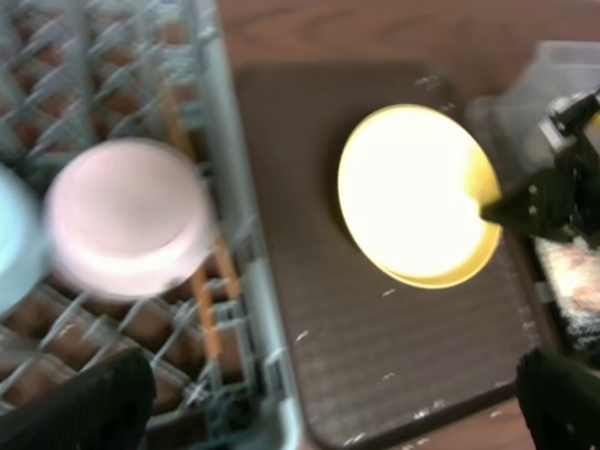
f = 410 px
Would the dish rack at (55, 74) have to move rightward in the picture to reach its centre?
yes

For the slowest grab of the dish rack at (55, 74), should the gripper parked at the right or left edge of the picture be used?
right

